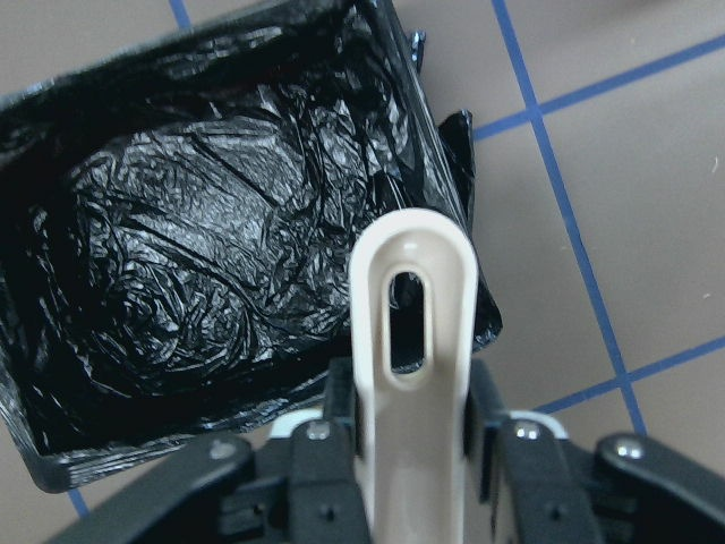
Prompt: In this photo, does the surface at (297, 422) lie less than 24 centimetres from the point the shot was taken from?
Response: yes

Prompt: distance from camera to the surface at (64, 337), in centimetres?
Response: 41.6 centimetres

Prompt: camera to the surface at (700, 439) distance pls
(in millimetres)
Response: 439 millimetres

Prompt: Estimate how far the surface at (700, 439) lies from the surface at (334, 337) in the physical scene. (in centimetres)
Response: 32.0 centimetres

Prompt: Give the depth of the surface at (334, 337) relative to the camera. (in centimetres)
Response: 42.3 centimetres

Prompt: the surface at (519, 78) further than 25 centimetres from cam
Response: yes

